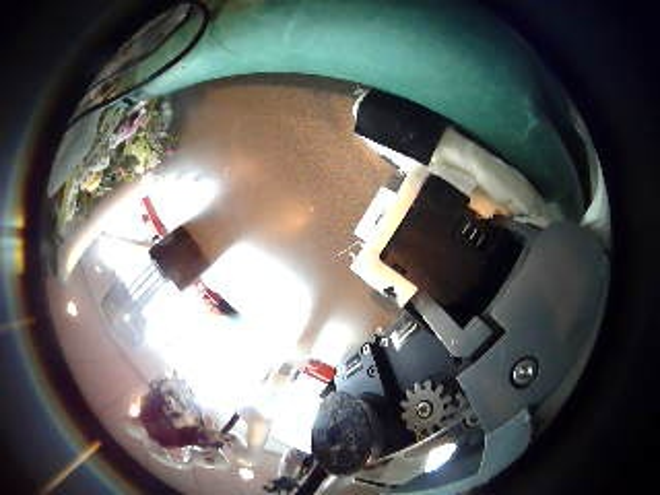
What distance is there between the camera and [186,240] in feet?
0.779

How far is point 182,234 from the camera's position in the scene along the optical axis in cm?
23.7

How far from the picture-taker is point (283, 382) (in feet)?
1.303

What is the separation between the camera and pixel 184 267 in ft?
0.743

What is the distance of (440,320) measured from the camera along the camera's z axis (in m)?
0.040

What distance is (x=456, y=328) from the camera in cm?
3.9

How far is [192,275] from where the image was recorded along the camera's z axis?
0.800ft

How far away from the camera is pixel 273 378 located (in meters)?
0.409

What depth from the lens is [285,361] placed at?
1.499 ft
